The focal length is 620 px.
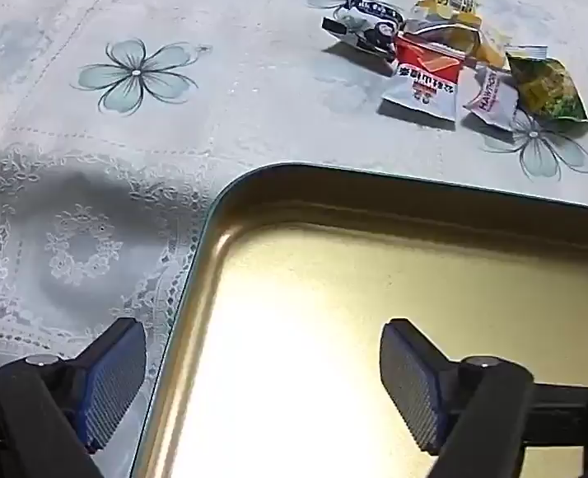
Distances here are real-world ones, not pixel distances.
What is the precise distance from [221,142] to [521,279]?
0.563 ft

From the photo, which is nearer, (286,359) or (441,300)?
(286,359)

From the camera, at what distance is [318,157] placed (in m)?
0.328

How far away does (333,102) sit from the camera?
0.359 m

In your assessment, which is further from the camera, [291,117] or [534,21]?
[534,21]

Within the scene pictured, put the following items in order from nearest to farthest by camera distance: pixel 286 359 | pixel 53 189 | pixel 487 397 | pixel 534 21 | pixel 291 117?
pixel 487 397
pixel 286 359
pixel 53 189
pixel 291 117
pixel 534 21

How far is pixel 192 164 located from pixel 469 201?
14.1cm

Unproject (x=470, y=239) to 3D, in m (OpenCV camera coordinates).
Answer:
(0.083, 0.001, 0.282)

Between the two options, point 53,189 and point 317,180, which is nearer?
point 317,180

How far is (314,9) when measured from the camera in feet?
1.406

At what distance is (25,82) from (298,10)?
20.0 cm

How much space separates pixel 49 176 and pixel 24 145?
0.026 m

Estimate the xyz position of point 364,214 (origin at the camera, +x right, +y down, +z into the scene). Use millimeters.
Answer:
(32, -11, 282)

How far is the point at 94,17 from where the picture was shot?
1.318 feet

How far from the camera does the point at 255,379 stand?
237 millimetres

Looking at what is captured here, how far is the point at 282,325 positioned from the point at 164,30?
9.58 inches

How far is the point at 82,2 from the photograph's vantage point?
41.4 centimetres

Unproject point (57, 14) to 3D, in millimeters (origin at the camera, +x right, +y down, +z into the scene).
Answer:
(-172, -161, 402)

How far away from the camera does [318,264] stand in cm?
27.4

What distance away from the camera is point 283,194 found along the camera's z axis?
0.275 m

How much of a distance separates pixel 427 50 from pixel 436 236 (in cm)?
16.2

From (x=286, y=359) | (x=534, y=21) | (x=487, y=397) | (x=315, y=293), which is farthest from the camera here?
(x=534, y=21)

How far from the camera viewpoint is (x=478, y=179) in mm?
327
